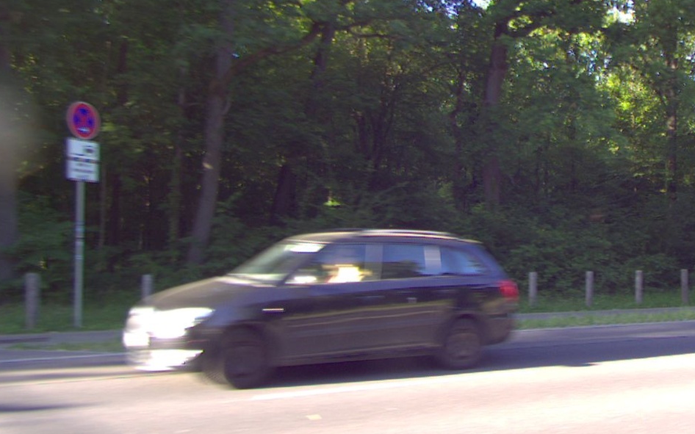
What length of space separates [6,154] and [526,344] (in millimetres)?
11958

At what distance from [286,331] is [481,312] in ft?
7.28

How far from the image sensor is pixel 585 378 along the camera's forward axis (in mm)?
7164

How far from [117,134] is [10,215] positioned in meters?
2.92

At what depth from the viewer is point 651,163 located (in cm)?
3395

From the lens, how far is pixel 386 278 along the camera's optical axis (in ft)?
25.4

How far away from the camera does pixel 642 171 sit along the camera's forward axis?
4247 cm

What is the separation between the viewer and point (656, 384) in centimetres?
674

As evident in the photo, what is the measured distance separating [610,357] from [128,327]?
7.80 meters

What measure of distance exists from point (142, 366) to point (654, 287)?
1510cm

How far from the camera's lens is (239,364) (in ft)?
26.2

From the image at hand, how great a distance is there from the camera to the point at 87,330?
11874mm

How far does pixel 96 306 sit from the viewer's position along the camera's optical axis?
50.3 feet

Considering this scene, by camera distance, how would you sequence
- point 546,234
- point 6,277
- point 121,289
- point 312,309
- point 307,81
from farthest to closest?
point 307,81, point 546,234, point 121,289, point 6,277, point 312,309

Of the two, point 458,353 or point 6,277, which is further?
point 6,277

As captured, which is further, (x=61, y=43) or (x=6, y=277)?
(x=6, y=277)

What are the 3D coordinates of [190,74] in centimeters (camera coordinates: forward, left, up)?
(2108, 420, 376)

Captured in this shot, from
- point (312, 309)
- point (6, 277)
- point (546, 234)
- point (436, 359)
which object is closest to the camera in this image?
point (312, 309)

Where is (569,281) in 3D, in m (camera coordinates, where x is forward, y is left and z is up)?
(8.68, -2.77, -0.77)

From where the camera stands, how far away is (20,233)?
56.5 ft

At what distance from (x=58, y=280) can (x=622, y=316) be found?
37.7ft

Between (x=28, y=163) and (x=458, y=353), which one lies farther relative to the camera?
(x=28, y=163)

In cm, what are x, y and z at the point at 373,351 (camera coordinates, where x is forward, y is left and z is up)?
(771, -30, -137)
